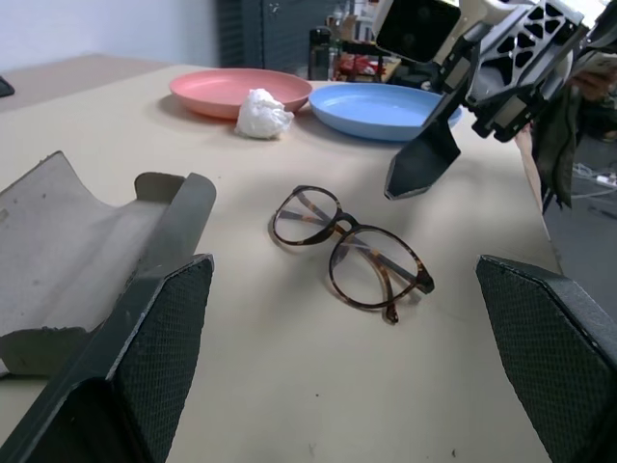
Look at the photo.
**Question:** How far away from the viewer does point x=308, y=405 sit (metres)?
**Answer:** From where the picture was taken, point x=308, y=405 is about 0.164 metres away.

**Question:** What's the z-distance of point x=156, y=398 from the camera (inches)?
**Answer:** Along the camera's viewing axis, point x=156, y=398 is 2.6 inches out.

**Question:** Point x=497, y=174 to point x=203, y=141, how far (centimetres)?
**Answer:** Measured point to point, point x=497, y=174 and point x=203, y=141 are 31.6 centimetres apart.

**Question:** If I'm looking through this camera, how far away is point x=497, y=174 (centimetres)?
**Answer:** In camera coordinates, point x=497, y=174 has a depth of 38.8 centimetres.

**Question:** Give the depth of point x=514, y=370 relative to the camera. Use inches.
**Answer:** From the lens, point x=514, y=370 is about 3.3 inches away.

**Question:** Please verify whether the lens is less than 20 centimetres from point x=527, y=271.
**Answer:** Yep

